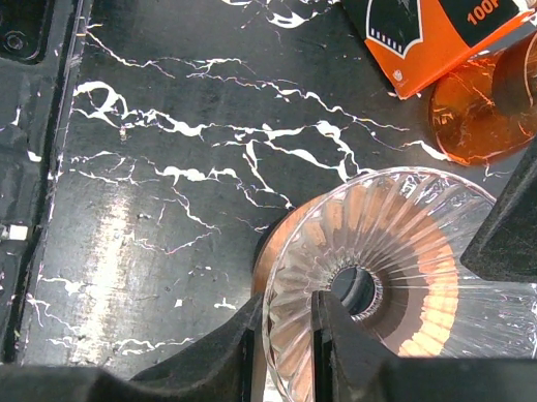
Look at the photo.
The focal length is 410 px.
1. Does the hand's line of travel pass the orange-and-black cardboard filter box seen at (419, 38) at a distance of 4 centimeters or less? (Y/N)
N
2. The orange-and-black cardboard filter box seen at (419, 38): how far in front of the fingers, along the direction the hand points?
8.0 inches
